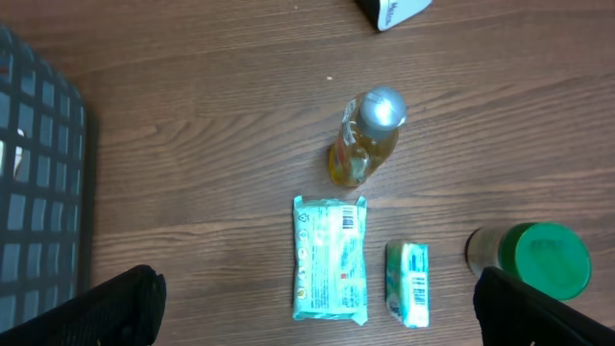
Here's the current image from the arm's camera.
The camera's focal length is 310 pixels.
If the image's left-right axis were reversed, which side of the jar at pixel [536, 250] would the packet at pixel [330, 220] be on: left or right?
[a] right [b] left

a

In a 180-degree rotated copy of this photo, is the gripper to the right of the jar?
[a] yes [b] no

a

